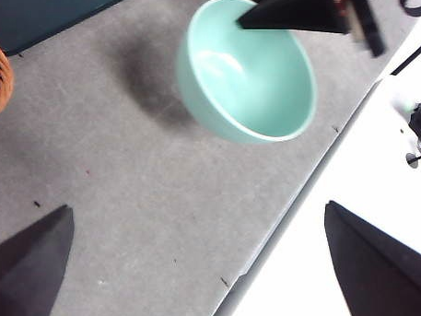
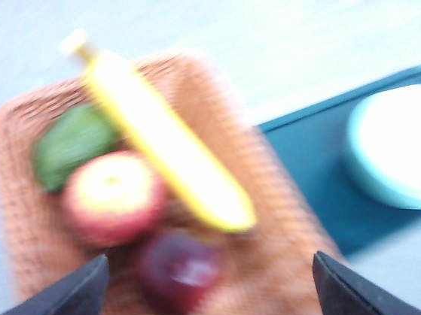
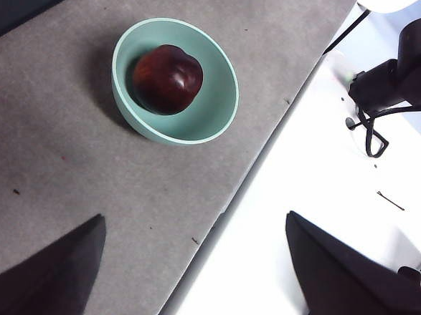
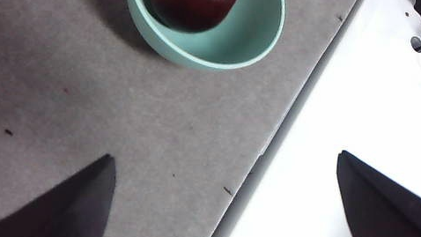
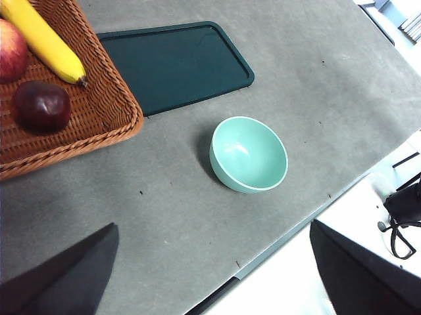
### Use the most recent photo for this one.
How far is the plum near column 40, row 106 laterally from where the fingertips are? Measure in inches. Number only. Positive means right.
-7.4

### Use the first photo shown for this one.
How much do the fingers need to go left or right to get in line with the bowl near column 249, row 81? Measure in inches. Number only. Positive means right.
1.7

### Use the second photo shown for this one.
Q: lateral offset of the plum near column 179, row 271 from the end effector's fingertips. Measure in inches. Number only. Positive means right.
-0.9

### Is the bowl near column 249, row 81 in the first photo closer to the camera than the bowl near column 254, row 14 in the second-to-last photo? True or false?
false

